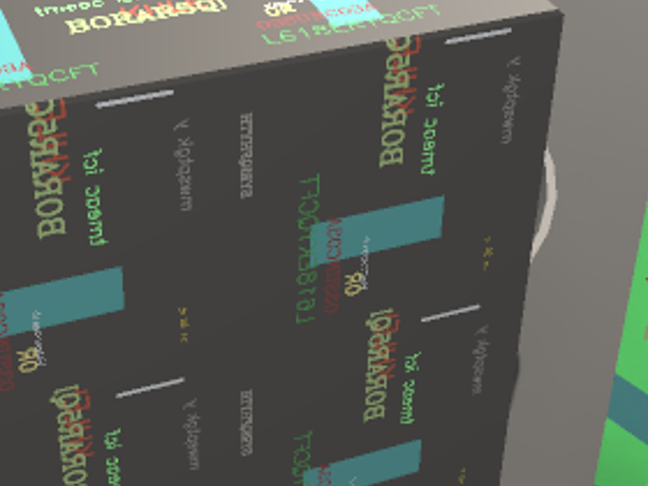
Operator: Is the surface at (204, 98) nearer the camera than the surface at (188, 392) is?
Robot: Yes.
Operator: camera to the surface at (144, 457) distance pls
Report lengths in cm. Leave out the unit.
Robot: 25.8
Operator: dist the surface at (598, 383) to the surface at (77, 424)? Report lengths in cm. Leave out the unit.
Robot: 26.2
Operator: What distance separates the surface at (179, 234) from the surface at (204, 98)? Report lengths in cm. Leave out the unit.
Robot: 2.6
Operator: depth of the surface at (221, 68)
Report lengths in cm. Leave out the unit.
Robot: 21.7
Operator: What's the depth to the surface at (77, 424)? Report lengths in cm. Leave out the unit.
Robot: 24.7
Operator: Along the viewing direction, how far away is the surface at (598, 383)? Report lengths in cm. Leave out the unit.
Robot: 47.1
